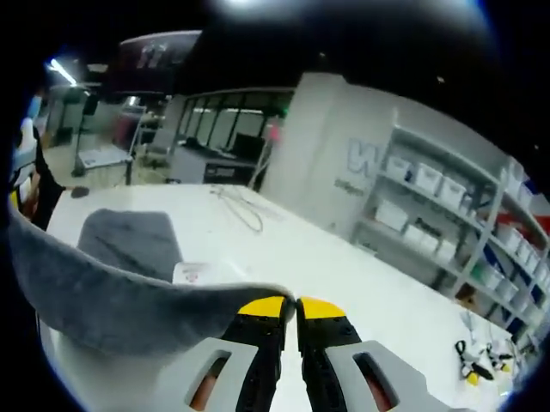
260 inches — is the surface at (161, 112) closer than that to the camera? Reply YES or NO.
YES
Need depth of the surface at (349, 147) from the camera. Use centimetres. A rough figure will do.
244 centimetres
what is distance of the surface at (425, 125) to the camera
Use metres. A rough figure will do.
1.78 metres
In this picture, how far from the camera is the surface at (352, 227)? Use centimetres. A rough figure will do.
247 centimetres
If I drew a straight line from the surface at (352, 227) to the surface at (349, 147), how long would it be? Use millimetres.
1163 millimetres
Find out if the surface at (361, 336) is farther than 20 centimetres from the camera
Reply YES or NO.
YES
